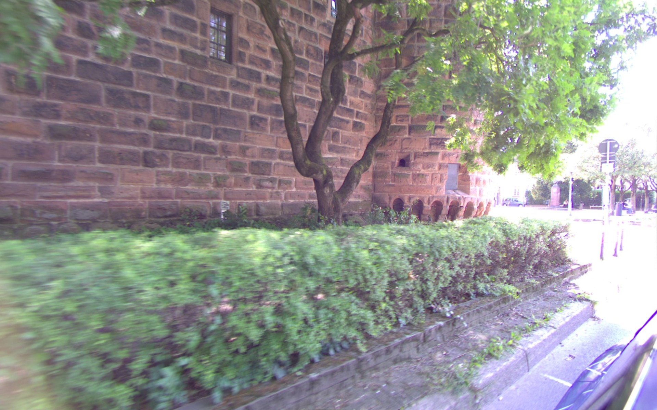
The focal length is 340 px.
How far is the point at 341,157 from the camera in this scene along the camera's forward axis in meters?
11.7

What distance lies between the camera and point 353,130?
39.4 feet

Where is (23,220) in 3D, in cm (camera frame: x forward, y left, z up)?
(642, 569, -35)

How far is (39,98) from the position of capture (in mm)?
6493

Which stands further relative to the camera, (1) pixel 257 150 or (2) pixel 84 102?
(1) pixel 257 150

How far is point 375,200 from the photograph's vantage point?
42.1 feet

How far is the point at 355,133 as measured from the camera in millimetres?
12067

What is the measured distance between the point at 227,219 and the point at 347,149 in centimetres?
533

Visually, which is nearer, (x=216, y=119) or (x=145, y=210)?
(x=145, y=210)

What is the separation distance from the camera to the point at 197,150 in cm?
846

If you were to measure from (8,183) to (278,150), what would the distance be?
19.5ft

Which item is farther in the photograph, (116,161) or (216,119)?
(216,119)

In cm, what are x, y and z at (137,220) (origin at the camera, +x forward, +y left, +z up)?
(766, 420, -43)

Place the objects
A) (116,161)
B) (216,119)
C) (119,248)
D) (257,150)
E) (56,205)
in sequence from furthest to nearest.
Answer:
(257,150) > (216,119) > (116,161) > (56,205) > (119,248)

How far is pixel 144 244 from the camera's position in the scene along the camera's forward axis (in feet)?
21.0

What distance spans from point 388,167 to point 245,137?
567cm

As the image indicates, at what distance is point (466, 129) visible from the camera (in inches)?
294

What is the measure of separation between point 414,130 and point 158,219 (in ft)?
29.1

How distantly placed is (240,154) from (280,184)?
149cm

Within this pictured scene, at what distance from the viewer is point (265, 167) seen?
31.9 feet

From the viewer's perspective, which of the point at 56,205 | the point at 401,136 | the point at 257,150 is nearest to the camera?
the point at 56,205

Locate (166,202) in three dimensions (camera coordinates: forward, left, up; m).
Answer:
(8.03, 3.73, -0.03)

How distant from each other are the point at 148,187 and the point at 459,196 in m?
10.2
